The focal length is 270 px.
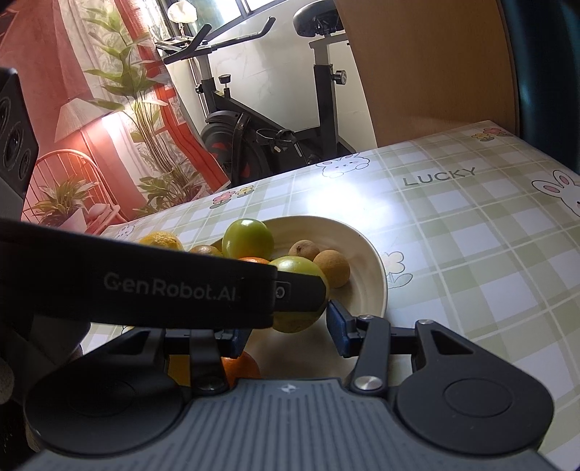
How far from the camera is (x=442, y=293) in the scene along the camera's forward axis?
0.156 m

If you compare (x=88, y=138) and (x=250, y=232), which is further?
(x=88, y=138)

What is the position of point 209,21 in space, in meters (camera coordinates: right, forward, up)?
(-0.466, 1.159, 1.285)

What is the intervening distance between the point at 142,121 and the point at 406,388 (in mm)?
1201

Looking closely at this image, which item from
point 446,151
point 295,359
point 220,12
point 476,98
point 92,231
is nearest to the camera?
point 295,359

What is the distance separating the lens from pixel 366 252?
0.180m

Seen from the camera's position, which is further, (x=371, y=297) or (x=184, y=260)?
(x=371, y=297)

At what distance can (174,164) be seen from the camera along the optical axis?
3.580 ft

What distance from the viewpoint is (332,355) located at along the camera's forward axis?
14.9 cm

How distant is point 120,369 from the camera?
5.5 cm

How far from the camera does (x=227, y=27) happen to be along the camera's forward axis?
1.113m

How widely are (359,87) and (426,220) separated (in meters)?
0.995

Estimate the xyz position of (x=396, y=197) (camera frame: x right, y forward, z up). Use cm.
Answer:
(11.1, 26.1, 4.4)

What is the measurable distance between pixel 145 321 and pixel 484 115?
0.550m

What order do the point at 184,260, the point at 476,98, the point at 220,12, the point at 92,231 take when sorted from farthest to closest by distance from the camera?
the point at 220,12 → the point at 92,231 → the point at 476,98 → the point at 184,260

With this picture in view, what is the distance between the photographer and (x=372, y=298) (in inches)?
6.12

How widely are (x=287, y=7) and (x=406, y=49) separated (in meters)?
0.847

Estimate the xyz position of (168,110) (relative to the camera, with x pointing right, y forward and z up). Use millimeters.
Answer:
(-532, 1020, 571)

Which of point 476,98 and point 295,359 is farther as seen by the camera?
point 476,98

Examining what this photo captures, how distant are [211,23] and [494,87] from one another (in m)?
1.548

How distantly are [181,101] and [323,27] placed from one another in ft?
2.352

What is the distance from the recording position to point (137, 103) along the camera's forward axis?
2.900 feet

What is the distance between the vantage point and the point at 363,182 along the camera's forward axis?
308mm
